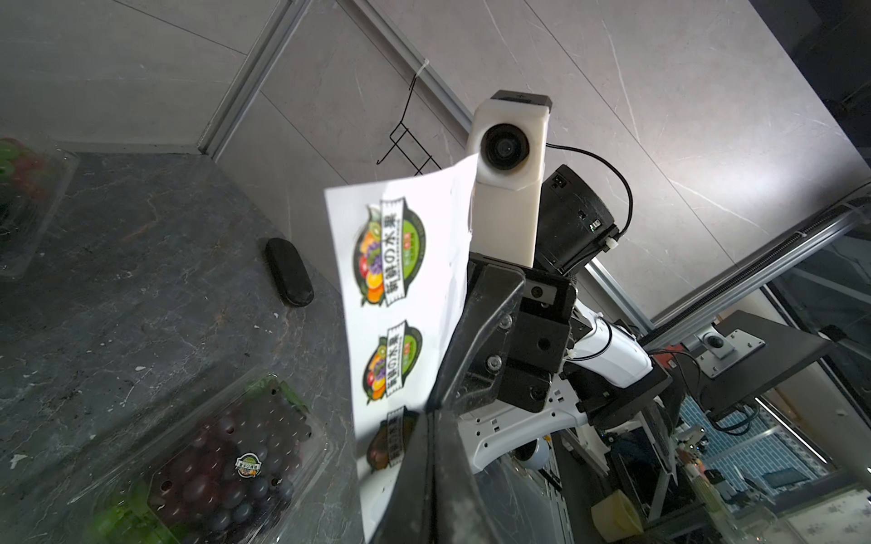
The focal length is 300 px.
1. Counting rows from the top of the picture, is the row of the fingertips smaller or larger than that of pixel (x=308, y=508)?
smaller
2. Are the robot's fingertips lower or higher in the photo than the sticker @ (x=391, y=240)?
lower
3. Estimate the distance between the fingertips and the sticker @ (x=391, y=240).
~6.2 centimeters
